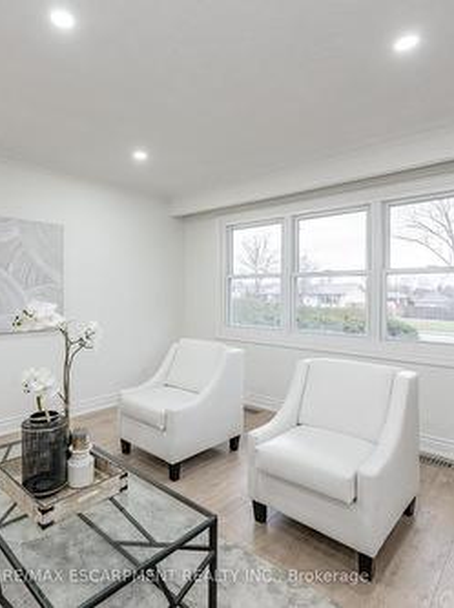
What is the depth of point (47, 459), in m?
1.555
